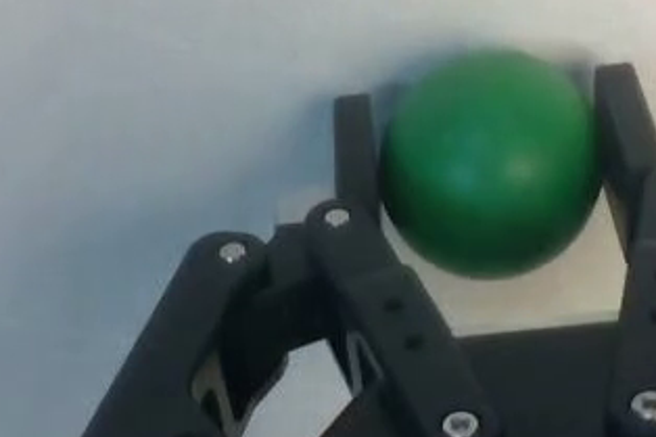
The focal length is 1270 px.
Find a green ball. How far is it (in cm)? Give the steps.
Position in the image: (485, 162)
Edges: (492, 49), (492, 277)
Size in the image = 277 - 49 = 228 px
True size ≈ 4.4 cm
Distance from the camera = focal length · true size / size in the image = 1270 · 4.4 / 228 = 24.5 cm
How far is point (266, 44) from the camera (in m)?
0.255
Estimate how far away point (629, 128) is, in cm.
22.4
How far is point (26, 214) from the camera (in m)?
0.278
